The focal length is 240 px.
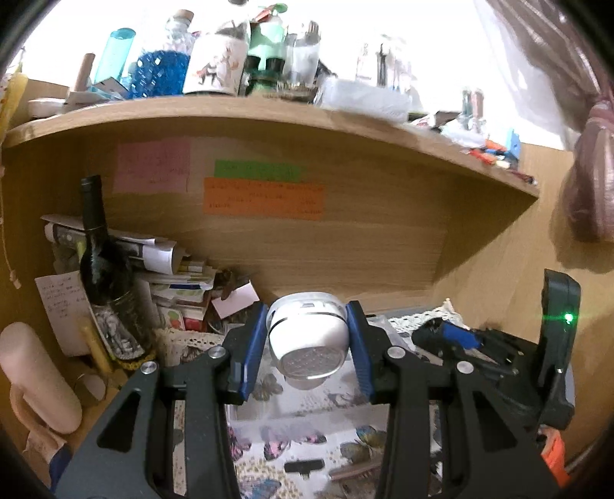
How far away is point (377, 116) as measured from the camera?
0.145 m

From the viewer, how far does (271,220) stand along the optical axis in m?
0.394

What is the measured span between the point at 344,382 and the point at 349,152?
0.373m

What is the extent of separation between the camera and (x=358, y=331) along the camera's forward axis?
90 mm

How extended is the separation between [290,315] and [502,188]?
0.473 meters

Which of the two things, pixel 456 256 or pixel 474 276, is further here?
pixel 456 256

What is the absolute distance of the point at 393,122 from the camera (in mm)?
152

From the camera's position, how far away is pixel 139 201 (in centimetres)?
32.0

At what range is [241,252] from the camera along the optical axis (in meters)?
0.402

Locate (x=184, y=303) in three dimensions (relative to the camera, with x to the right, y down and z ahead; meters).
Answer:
(-0.169, 0.076, 0.288)

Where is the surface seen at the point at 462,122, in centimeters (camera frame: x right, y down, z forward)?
(26.5, -21.5, 29.7)

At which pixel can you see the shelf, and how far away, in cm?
(269,114), 14.1 cm

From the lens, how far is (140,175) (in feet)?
0.999

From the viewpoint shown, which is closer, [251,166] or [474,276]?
[251,166]

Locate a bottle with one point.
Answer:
(101, 265)

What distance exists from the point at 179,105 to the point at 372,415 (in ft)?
1.317

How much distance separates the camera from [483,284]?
38.0 centimetres

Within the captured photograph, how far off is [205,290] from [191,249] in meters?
0.114

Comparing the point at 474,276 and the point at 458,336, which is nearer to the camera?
the point at 458,336
